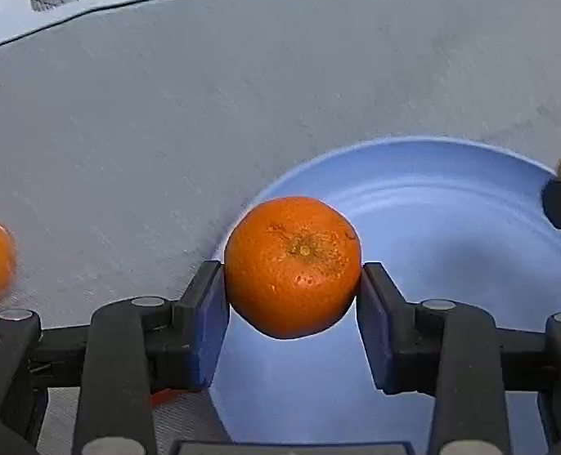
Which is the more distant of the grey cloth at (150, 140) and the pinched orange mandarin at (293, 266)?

the grey cloth

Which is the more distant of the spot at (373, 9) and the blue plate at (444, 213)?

the spot at (373, 9)

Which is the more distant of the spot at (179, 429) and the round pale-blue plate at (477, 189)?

the round pale-blue plate at (477, 189)

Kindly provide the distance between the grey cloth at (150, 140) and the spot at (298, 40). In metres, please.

0.122 metres

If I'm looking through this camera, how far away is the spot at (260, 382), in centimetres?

Looks like 23.4 centimetres.

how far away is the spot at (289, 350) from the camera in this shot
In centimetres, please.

24.6 centimetres.

